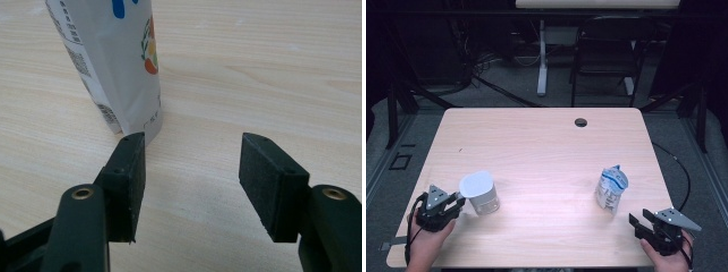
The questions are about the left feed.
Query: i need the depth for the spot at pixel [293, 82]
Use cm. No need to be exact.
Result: 22 cm
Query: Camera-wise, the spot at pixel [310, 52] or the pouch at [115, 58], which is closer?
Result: the pouch at [115, 58]
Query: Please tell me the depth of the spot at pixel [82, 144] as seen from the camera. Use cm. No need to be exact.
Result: 19 cm
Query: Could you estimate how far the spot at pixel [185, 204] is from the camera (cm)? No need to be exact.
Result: 15 cm
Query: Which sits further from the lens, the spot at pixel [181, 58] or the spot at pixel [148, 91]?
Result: the spot at pixel [181, 58]
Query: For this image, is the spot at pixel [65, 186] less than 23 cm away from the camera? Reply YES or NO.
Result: YES
